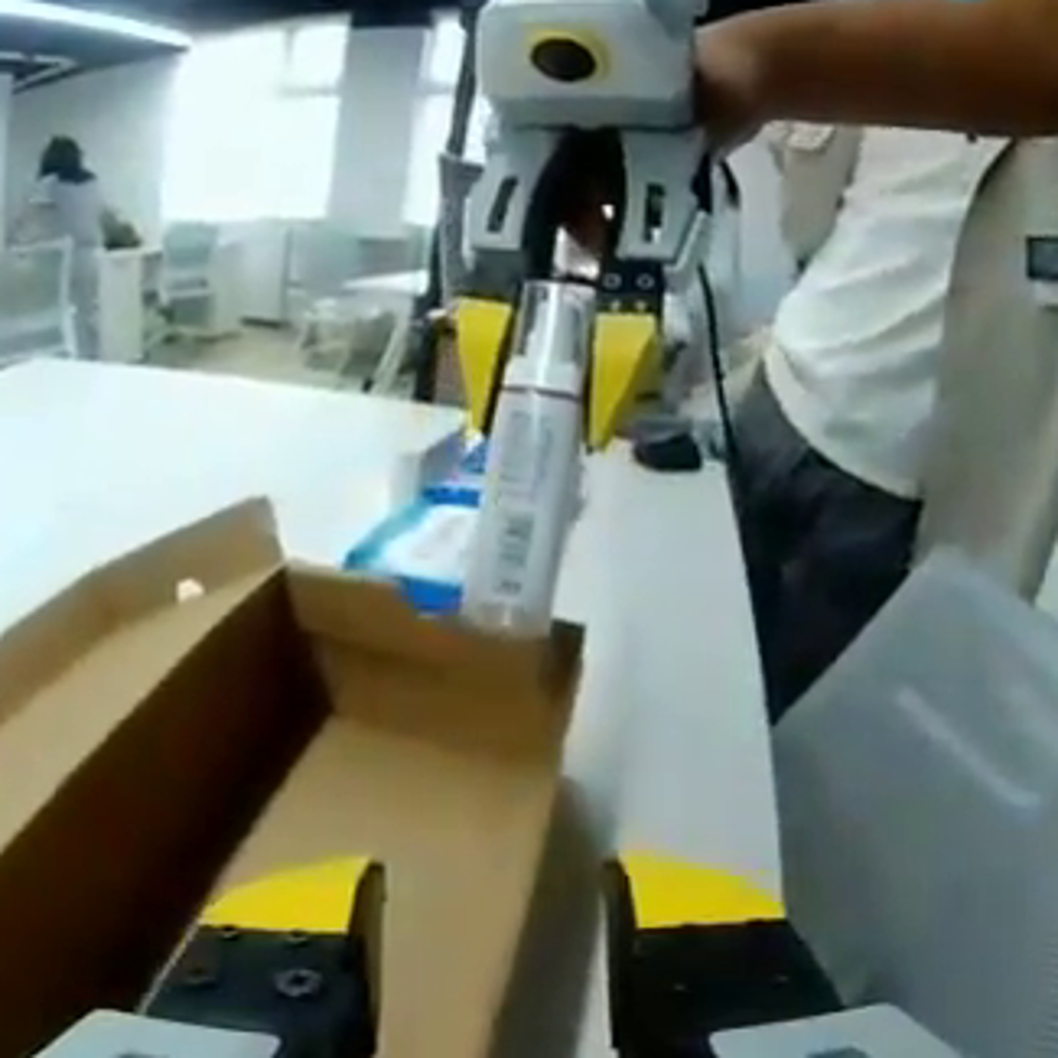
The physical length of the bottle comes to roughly 0.122 m.
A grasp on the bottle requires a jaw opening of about 0.031 m.
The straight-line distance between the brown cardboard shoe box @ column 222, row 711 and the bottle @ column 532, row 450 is 0.181 m.
